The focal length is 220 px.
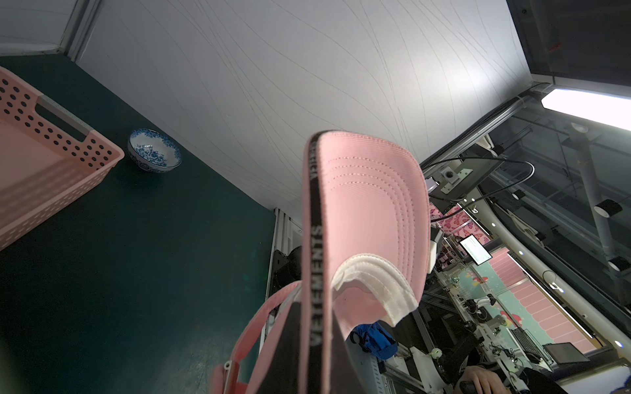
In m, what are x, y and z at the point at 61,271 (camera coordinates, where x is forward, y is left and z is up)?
(0.326, 0.370, -0.112)

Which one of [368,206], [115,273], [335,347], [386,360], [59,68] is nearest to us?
[335,347]

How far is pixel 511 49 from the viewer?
0.66m

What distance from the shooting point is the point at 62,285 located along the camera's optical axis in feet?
1.04

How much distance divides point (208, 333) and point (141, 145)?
440 millimetres

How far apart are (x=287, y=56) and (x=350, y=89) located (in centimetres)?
20.8

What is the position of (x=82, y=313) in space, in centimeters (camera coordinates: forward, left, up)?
(31.6, 32.8, -16.6)

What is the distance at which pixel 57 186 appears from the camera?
1.235 ft

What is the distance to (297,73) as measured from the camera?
2.168 feet

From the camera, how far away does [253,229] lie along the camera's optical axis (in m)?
0.70

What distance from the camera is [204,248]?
1.749 ft

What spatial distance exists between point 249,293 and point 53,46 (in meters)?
0.76

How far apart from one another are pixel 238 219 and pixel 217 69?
42.1 cm

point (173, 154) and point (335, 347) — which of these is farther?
point (173, 154)

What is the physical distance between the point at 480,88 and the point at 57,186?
1.07 meters

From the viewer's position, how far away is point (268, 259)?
676mm

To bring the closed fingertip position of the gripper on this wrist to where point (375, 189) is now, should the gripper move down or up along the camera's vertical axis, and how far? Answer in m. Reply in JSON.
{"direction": "up", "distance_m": 0.051}

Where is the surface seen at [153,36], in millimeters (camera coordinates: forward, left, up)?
(600, 431, 393)

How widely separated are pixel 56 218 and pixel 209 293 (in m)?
0.28

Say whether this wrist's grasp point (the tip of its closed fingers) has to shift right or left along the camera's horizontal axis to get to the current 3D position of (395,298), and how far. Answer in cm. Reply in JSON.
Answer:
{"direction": "right", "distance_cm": 4.4}

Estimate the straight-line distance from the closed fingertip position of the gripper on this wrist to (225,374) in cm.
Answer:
8.2

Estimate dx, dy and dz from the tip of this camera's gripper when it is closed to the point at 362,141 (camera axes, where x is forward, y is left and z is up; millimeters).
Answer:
(16, -25, 74)

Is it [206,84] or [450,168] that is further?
[450,168]

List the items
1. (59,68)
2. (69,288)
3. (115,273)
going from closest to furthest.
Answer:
(69,288) → (115,273) → (59,68)

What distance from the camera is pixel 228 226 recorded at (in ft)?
2.08

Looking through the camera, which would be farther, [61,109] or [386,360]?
[386,360]

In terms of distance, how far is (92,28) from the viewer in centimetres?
58.5
